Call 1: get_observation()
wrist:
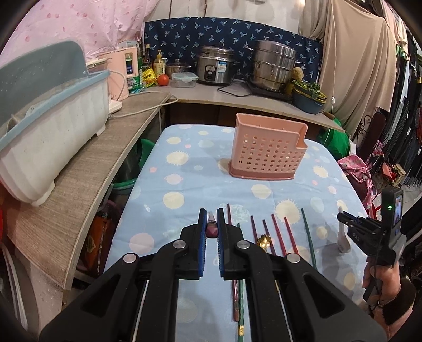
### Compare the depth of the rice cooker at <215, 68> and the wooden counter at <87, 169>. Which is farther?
The rice cooker

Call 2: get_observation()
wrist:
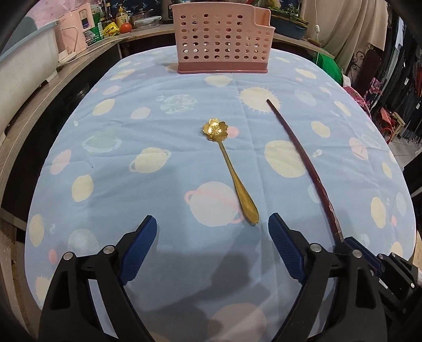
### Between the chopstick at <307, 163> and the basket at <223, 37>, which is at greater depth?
The basket

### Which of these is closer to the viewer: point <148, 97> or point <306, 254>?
Point <306, 254>

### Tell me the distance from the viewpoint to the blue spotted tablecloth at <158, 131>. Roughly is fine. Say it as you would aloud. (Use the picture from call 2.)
Eighteen centimetres

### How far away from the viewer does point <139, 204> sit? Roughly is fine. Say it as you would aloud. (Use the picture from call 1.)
Thirty-two centimetres

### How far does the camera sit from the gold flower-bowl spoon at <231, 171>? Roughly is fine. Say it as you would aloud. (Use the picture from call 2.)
Sixteen centimetres

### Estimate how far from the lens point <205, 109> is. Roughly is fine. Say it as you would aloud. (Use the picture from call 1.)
Eighty-six centimetres

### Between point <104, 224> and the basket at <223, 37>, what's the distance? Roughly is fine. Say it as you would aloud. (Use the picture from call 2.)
Thirty-two centimetres

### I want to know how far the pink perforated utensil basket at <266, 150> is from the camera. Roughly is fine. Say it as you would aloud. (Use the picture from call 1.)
Thirty-five centimetres

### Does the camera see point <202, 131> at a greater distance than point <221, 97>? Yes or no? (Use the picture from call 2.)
No

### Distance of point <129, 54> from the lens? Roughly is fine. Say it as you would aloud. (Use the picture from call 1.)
Fifty-two centimetres

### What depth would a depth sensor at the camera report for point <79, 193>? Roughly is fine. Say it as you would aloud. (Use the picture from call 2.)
Fourteen centimetres

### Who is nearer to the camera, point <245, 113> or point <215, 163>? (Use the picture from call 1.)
Point <215, 163>

